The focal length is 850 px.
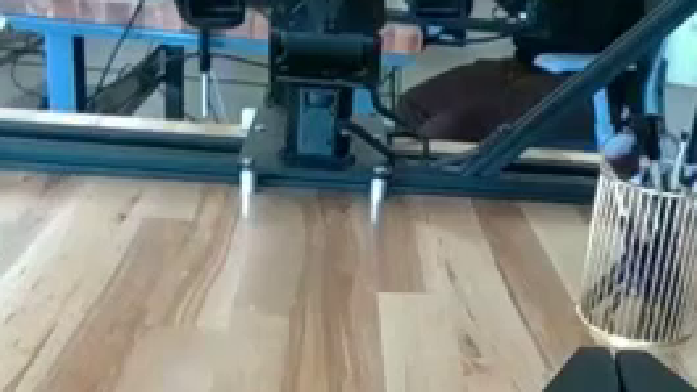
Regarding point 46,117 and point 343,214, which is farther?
point 46,117

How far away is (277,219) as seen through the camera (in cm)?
68.1

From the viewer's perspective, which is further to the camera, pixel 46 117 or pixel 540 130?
pixel 46 117

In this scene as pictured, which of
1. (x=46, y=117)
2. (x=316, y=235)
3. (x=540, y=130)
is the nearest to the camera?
(x=316, y=235)

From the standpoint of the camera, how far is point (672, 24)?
0.693 meters

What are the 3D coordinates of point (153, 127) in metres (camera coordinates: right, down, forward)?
(-0.166, -0.059, 0.826)

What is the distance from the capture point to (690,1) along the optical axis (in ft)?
2.257

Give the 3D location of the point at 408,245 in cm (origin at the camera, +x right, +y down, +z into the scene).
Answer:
(4.7, 3.7, 64.1)

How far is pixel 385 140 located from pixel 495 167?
10.4 cm

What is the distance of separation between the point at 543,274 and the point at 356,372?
194 millimetres

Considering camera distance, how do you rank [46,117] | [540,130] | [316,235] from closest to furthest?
[316,235] < [540,130] < [46,117]

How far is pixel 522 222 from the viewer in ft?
2.306

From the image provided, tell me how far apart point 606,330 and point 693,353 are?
57 mm

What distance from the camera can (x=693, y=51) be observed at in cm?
73.9

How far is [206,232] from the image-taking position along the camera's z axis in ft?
2.131

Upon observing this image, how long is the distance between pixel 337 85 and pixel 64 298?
0.282 metres

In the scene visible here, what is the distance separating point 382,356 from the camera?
485mm

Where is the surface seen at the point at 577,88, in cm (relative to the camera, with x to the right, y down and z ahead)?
(19.6, -9.4, 71.8)

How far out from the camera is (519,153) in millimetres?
747

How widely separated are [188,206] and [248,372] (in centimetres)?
25.2

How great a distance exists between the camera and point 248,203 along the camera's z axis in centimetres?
70.9

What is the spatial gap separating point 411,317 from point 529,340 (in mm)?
76
